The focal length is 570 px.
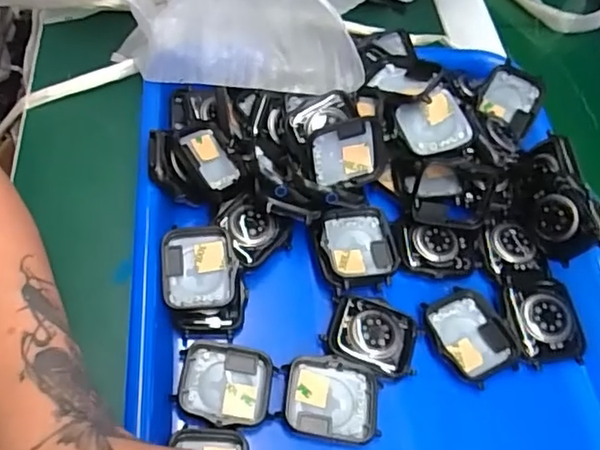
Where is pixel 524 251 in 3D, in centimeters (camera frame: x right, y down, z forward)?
(12.2, 1.4, 33.9)

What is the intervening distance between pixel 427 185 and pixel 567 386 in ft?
0.419

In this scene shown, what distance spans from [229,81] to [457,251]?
160mm

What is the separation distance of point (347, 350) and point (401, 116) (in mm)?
141

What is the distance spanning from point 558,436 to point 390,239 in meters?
0.121

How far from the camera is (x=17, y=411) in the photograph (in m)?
0.191

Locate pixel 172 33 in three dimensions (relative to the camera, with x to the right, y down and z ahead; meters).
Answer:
(-0.078, -0.118, 0.341)

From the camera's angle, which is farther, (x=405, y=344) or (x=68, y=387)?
(x=405, y=344)

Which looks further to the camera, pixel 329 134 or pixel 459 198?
pixel 459 198

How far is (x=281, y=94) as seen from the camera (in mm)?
329

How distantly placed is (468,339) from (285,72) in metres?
0.175

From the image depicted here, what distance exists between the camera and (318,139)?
12.01 inches

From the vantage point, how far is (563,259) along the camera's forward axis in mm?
335

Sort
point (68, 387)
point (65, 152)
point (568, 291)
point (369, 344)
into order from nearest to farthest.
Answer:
point (68, 387) < point (369, 344) < point (568, 291) < point (65, 152)

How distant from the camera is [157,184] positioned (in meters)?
0.305

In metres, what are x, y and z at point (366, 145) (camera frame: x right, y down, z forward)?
(0.036, -0.044, 0.321)

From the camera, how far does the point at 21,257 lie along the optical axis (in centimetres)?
24.0

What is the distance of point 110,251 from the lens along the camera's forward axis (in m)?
0.374

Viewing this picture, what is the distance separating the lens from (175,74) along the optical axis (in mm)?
322

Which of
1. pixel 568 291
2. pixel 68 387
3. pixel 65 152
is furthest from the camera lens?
pixel 65 152

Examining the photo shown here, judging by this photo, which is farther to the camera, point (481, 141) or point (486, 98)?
point (486, 98)

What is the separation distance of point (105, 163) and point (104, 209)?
0.031 metres

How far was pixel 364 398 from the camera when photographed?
0.951 feet
